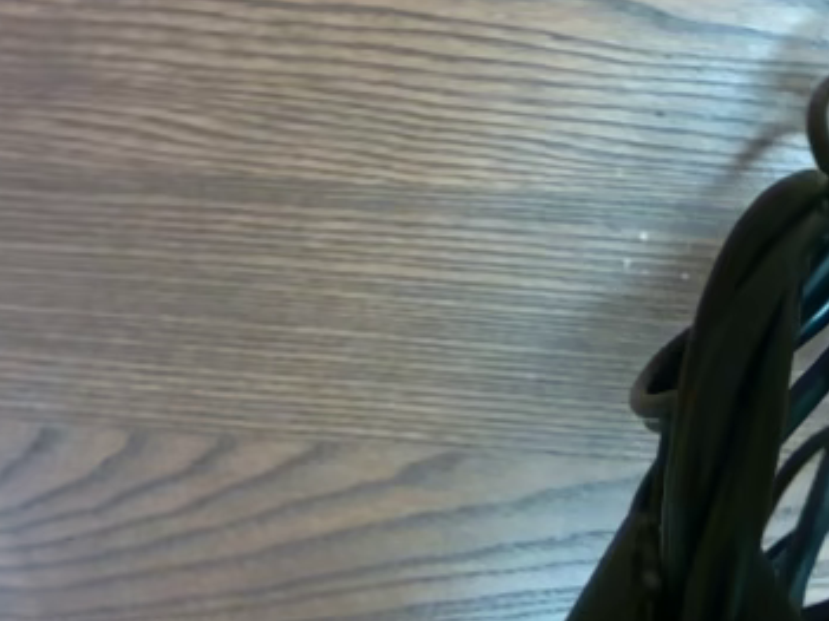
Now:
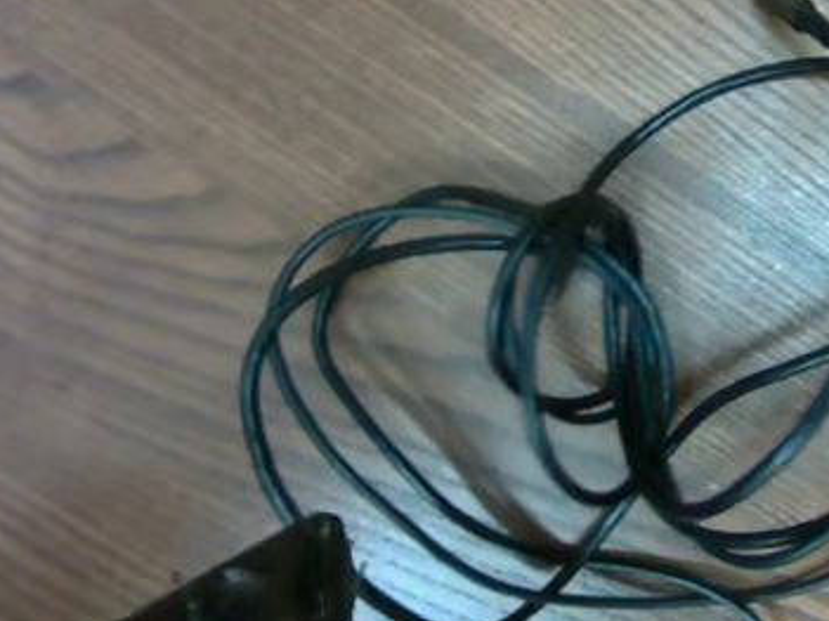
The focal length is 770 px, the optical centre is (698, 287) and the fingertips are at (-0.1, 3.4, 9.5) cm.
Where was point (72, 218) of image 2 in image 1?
[36, 522]
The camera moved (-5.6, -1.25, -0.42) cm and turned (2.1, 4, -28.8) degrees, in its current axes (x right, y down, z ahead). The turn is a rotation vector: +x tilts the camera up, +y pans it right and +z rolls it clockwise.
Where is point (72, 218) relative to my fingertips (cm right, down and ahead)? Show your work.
In image 1: (36, 522)
Lens distortion: small
Without the rotation = (36, 522) rotated by (-2.1, -4, 28.8) degrees = (-107, 180)
Disparity in x = -107 - 72 = -179 px
Pixels from centre = -107 - 698 = -805 px
Depth = (focal length · move right - pixels from centre · move ahead) / disparity = (770 · (-5.6) - (-805) · (-0.42)) / (-179) = (-4312 - 338.1) / (-179) = -4650.1 / (-179) = 26.0 cm
Right of the camera ≈ -21.5 cm
Down from the camera ≈ -2.4 cm
From the fingertips = (right, down, depth) - fingertips = (-21.5, -2.4, 26.0) - (-0.1, 3.4, 9.5) = (-21.4, -5.8, 16.5) cm
Between the fingers? no
